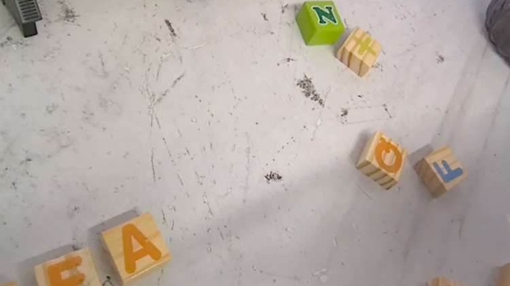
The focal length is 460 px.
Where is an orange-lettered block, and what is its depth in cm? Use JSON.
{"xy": [134, 242], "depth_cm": 25.9}
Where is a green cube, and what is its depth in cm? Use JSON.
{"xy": [320, 24], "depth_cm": 37.5}
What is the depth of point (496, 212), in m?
0.38
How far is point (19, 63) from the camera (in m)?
0.30
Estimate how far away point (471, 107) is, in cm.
42.2
